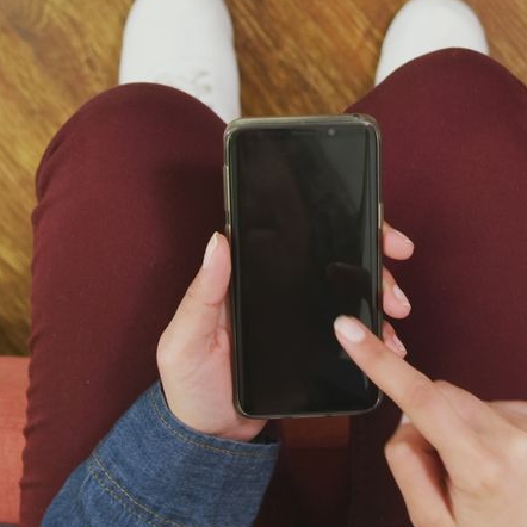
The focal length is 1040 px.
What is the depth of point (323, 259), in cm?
55.0
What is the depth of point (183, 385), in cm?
54.3
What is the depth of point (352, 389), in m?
0.57
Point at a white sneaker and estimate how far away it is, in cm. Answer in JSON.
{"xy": [183, 43], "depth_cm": 82.2}
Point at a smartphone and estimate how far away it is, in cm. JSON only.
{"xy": [302, 261], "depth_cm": 55.1}
